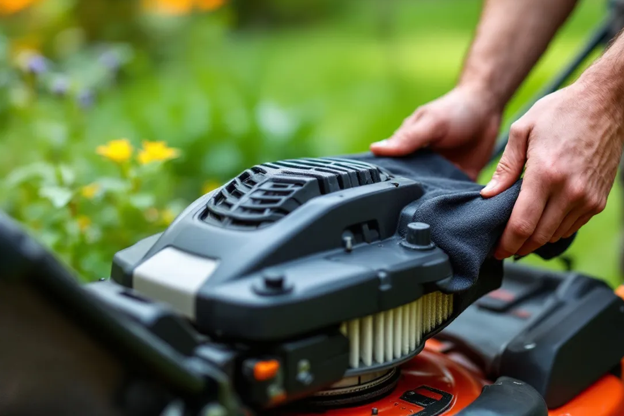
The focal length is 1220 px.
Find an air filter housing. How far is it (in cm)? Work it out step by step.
Location: (299, 259)
Opposite edges: (117, 254), (450, 266)
Span in pixels = √((450 - 117)² + (266 - 254)²) = 333 px
True span ≈ 24.0 cm
Depth = focal length × true span / span in pixels = 1220 × 24.0 / 333 = 87.9 cm
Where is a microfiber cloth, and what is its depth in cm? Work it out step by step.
Location: (457, 211)
Opposite edges: (367, 152), (551, 257)
Span in pixels = √((551 - 367)² + (257 - 152)²) = 212 px
True span ≈ 16.6 cm
Depth = focal length × true span / span in pixels = 1220 × 16.6 / 212 = 95.5 cm
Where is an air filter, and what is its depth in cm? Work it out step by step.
Location: (395, 330)
Opposite edges: (349, 353), (452, 301)
Span in pixels = √((452 - 349)² + (353 - 301)²) = 115 px
True span ≈ 8.6 cm
Depth = focal length × true span / span in pixels = 1220 × 8.6 / 115 = 91.2 cm
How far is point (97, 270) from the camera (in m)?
1.244
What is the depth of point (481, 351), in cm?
109.6
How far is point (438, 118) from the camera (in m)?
1.159
